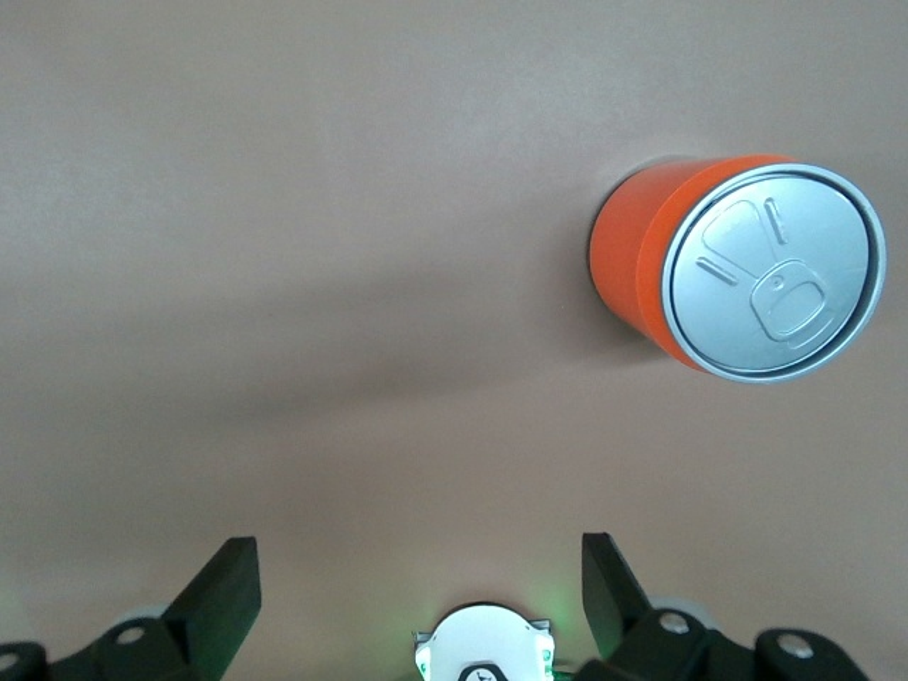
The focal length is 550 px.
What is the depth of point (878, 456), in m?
0.668
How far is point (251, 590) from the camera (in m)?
0.155
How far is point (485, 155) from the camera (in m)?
0.576
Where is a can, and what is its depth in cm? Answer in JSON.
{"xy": [745, 261], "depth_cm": 40.1}
